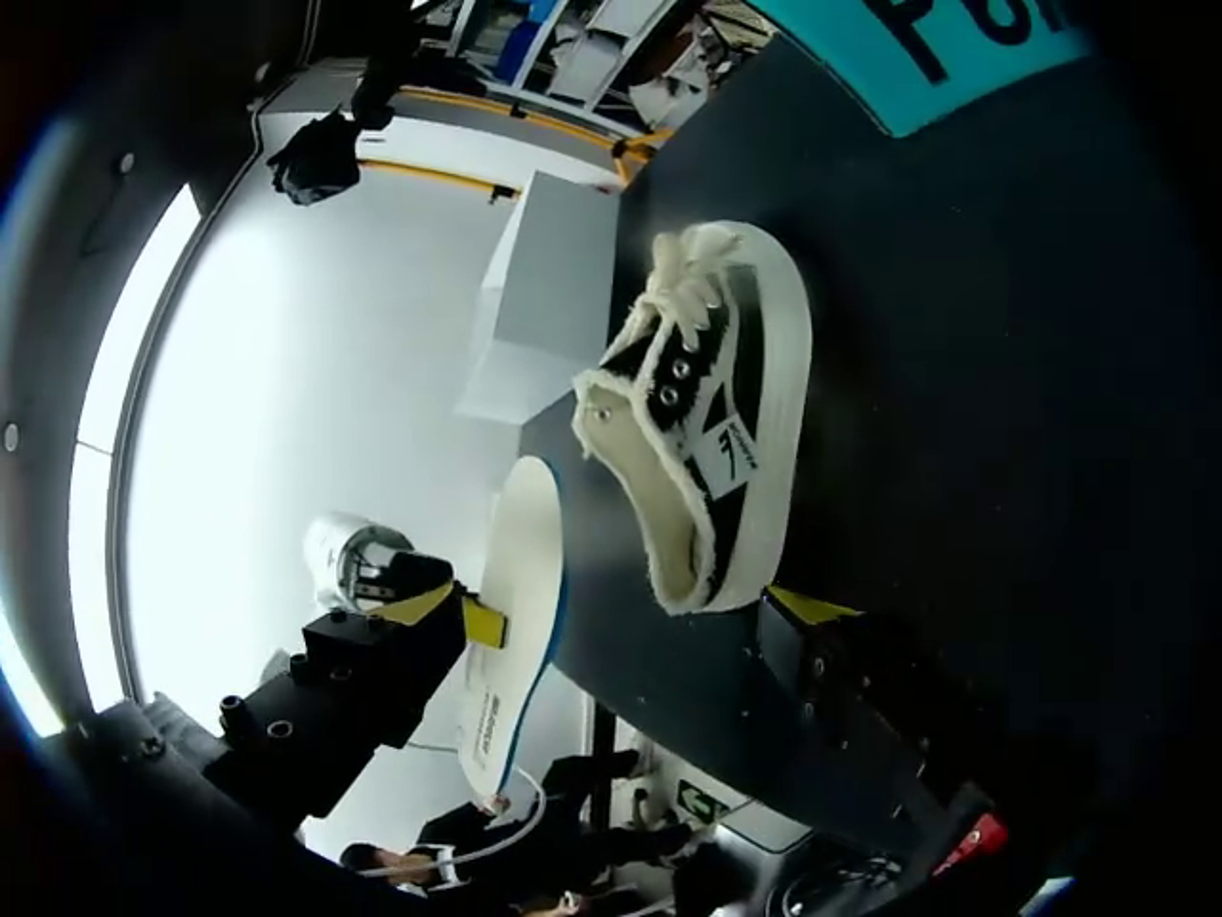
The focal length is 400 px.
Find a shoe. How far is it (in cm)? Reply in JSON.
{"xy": [694, 400], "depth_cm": 19.8}
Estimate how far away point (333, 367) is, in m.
1.350
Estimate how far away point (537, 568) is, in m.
0.210
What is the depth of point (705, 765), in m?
0.223
